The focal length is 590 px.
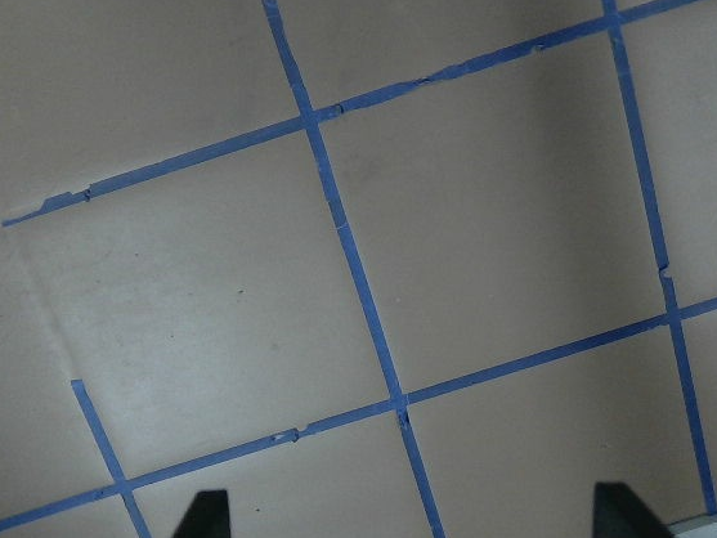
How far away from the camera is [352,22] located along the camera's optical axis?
43.9 cm

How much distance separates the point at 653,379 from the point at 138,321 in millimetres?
428

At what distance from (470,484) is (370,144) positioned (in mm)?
301

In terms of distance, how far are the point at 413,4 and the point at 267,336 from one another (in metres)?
0.277

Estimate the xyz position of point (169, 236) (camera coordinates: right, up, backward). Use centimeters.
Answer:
(-14.7, 2.5, -46.5)

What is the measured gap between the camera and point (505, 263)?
0.475 meters

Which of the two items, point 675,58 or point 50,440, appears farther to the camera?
point 50,440

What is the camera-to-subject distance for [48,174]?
1.490 ft

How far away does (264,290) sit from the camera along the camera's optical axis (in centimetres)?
47.5

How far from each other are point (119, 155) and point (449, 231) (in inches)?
10.20

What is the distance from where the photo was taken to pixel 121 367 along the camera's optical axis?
0.484 m

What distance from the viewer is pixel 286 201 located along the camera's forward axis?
1.516 ft

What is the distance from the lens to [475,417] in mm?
500

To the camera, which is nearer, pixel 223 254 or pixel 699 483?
pixel 223 254

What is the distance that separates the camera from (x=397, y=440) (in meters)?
0.502

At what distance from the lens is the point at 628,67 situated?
44.9cm

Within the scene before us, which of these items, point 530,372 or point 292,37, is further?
point 530,372

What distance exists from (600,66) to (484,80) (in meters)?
0.088

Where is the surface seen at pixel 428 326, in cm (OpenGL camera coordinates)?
(5.7, -4.7, -48.4)

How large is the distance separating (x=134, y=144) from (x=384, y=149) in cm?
18.8

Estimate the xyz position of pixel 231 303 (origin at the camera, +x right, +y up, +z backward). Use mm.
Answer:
(-102, -27, -476)
